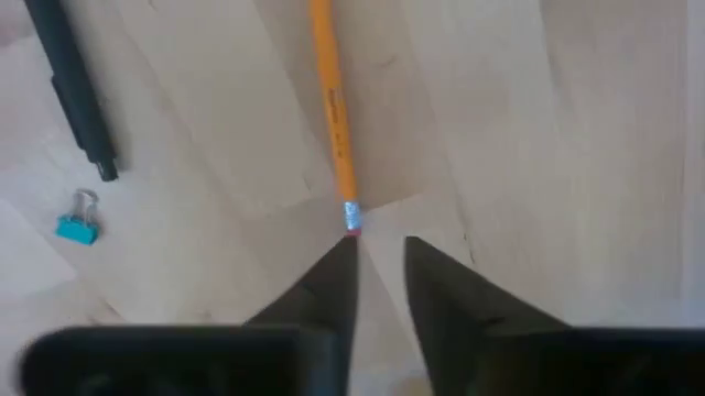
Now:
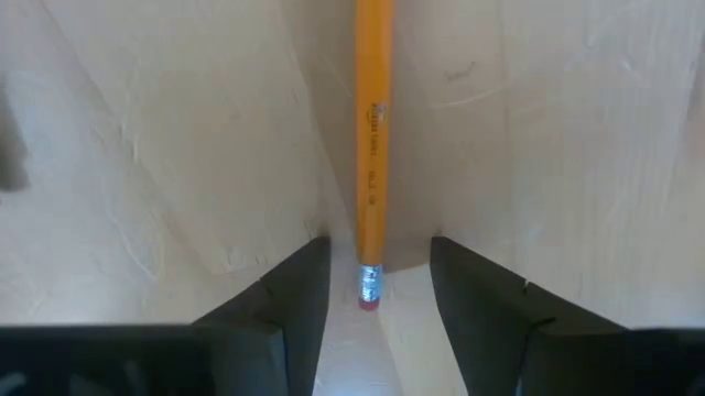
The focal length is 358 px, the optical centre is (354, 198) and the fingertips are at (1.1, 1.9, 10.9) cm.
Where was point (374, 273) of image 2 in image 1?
[352, 207]
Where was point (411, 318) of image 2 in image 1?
[387, 244]
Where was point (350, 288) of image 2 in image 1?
[341, 222]
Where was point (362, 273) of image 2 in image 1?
[345, 208]
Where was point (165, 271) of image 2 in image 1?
[221, 220]
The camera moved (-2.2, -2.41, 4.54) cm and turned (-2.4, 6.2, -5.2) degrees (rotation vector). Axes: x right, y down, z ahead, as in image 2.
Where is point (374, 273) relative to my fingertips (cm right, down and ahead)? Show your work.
Match in image 1: (352, 207)
Lens distortion: small
Corrected for the turn = (352, 207) rotated by (2.4, -6.2, 5.2) degrees = (313, 190)
Parallax in y = 190 - 273 = -83 px
Pixels from centre = 190 - 198 = -8 px
Depth = (focal length * move down - pixels from centre * move ahead) / parallax = (358 * (-2.41) - (-8) * 4.54) / (-83) = (-862.78 - (-36.32)) / (-83) = -826.46 / (-83) = 10.0 cm
Right of the camera = (x - centre x) * depth / focal length = (374 - 354) * 10.0 / 358 = 0.6 cm
Down from the camera = (y - centre y) * depth / focal length = (273 - 198) * 10.0 / 358 = 2.1 cm
From the fingertips = (right, down, depth) - fingertips = (0.6, 2.1, 10.0) - (1.1, 1.9, 10.9) = (-0.5, 0.2, -0.9) cm
Between the fingers? yes
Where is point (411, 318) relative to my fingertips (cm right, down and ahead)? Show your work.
Match in image 1: (387, 244)
Lens distortion: small
Corrected for the turn = (387, 244) rotated by (2.4, -6.2, 5.2) degrees = (345, 230)
Parallax in y = 230 - 318 = -88 px
Pixels from centre = 230 - 198 = 32 px
Depth = (focal length * move down - pixels from centre * move ahead) / parallax = (358 * (-2.41) - 32 * 4.54) / (-88) = (-862.78 - 145.28) / (-88) = -1008.06 / (-88) = 11.5 cm
Right of the camera = (x - centre x) * depth / focal length = (411 - 354) * 11.5 / 358 = 1.8 cm
Down from the camera = (y - centre y) * depth / focal length = (318 - 198) * 11.5 / 358 = 3.9 cm
From the fingertips = (right, down, depth) - fingertips = (1.8, 3.9, 11.5) - (1.1, 1.9, 10.9) = (0.7, 2.0, 0.6) cm
Between the fingers? no
